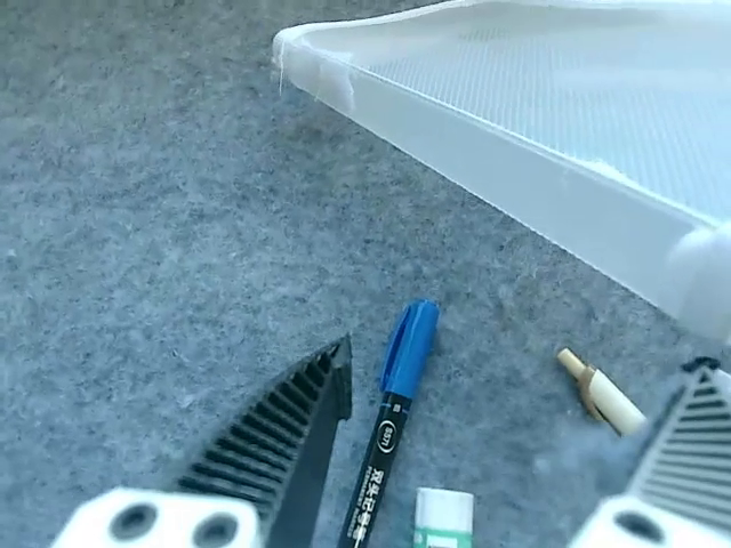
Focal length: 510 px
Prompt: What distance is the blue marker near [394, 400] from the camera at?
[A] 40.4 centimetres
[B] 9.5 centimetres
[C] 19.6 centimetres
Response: [C] 19.6 centimetres

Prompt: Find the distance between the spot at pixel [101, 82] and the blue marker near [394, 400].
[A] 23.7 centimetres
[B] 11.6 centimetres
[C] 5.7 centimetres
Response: [A] 23.7 centimetres

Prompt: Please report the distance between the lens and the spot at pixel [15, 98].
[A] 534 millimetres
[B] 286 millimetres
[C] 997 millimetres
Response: [B] 286 millimetres

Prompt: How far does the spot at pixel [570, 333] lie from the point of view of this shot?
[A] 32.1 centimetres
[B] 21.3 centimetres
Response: [B] 21.3 centimetres

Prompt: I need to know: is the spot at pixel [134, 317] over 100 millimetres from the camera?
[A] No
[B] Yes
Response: [B] Yes

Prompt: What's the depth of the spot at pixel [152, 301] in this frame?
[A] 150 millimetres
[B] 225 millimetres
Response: [B] 225 millimetres

